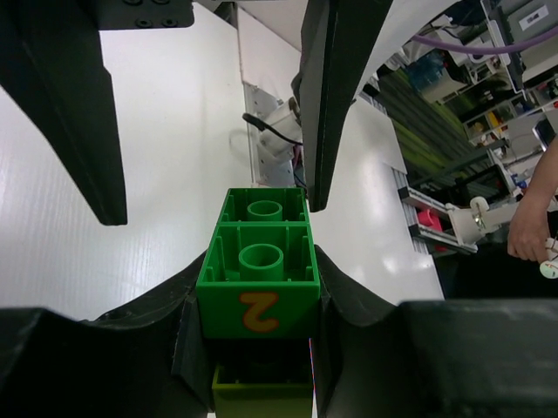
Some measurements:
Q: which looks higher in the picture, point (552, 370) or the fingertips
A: The fingertips
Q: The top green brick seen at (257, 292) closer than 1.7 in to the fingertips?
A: No
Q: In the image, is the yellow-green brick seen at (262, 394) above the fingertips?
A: No
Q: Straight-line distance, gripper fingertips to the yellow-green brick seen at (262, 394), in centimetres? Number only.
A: 5.9
